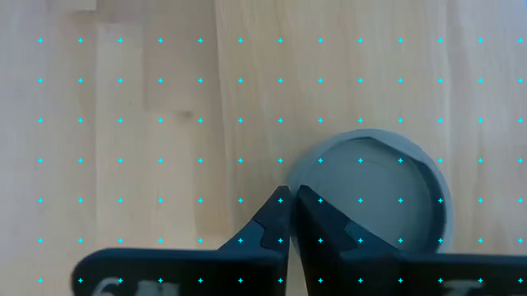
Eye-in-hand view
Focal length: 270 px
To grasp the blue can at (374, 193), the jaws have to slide right.
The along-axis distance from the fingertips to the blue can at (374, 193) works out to 0.006 metres.
